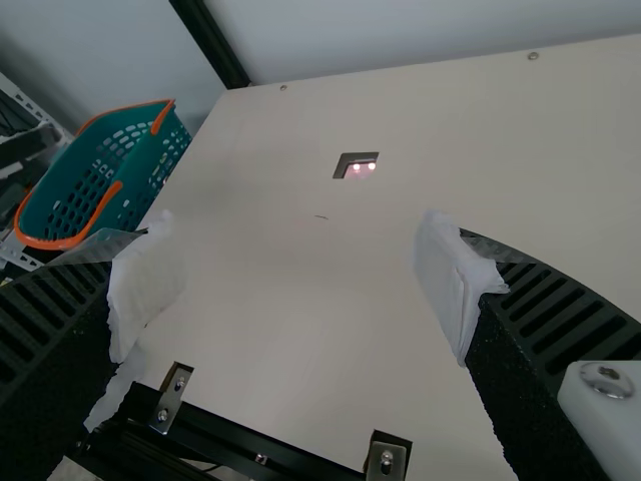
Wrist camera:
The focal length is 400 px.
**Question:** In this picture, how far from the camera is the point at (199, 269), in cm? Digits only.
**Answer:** 58.8

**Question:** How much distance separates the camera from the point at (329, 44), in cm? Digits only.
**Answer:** 70.6

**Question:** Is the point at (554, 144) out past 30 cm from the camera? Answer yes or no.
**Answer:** yes

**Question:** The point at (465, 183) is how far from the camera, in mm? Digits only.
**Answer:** 491

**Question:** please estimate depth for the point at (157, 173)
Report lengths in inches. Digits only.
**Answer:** 30.9

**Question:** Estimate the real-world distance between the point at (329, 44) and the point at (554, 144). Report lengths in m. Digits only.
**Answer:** 0.428

